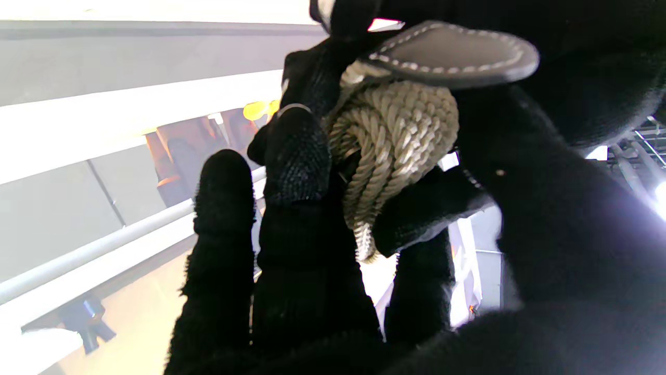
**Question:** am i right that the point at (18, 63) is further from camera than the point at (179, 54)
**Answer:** nope

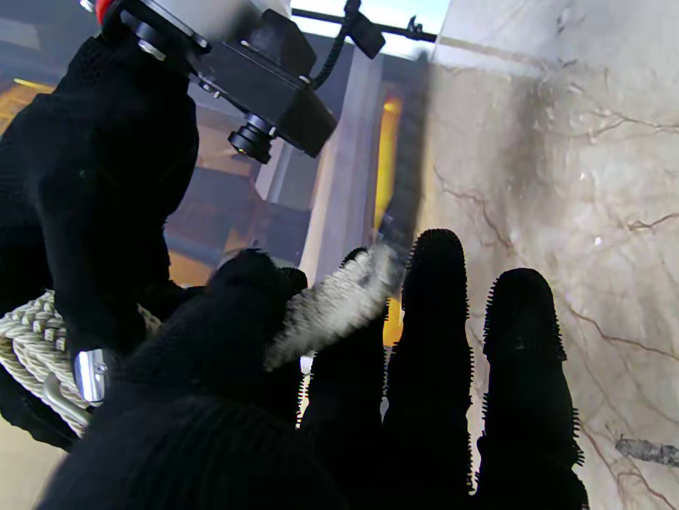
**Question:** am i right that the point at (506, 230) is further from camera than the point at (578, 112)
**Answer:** yep

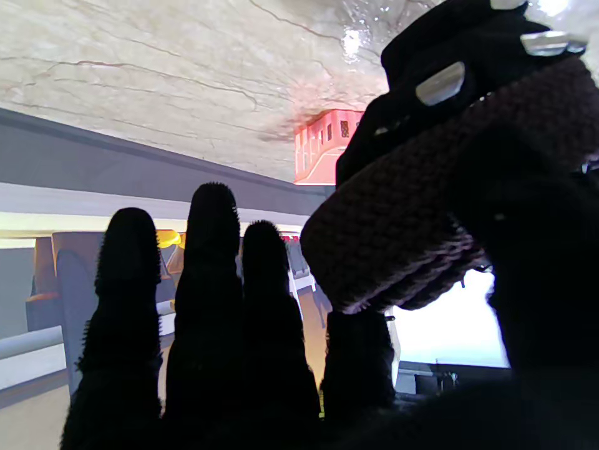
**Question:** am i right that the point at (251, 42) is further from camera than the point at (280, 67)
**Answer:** nope

